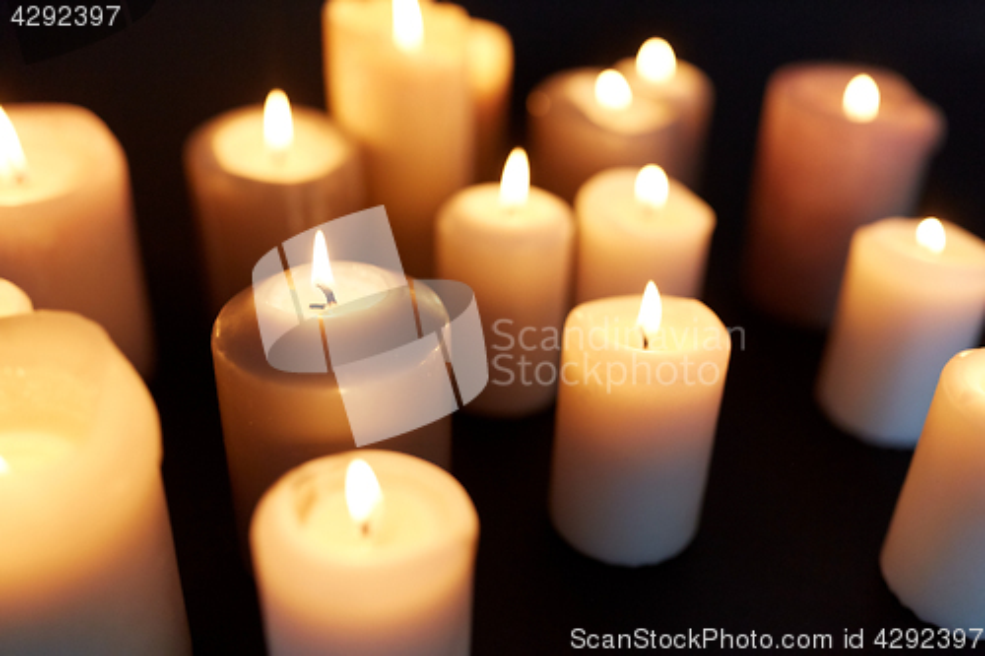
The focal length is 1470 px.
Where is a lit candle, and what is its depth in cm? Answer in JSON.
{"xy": [304, 373], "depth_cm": 42.6}
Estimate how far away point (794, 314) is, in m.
0.60
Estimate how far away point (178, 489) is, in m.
0.50
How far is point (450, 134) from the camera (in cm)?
54.9
